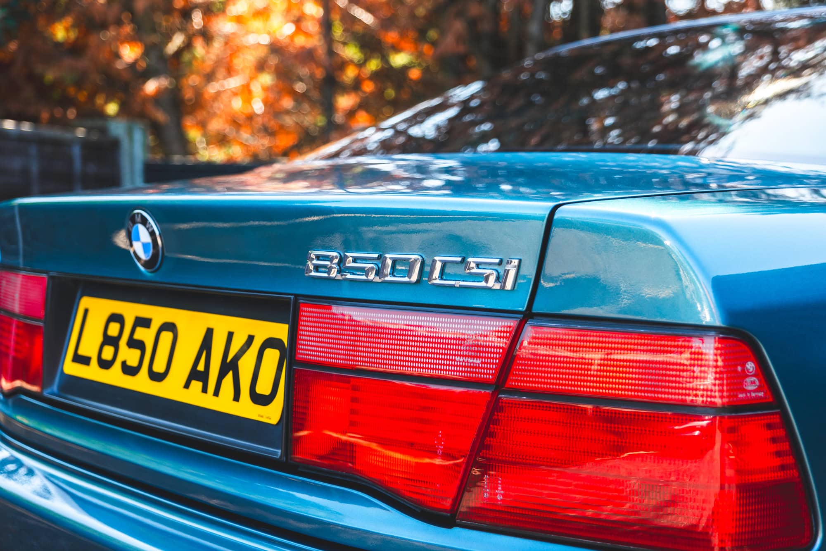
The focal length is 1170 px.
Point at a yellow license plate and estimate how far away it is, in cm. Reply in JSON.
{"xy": [181, 356], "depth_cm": 148.1}
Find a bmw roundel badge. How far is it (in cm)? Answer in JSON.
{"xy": [144, 240], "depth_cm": 147.8}
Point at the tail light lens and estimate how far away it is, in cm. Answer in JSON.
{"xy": [547, 432], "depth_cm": 121.2}
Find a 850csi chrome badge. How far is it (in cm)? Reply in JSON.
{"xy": [411, 269], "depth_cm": 125.6}
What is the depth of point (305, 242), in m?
1.331
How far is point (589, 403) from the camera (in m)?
1.191
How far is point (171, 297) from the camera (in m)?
1.493
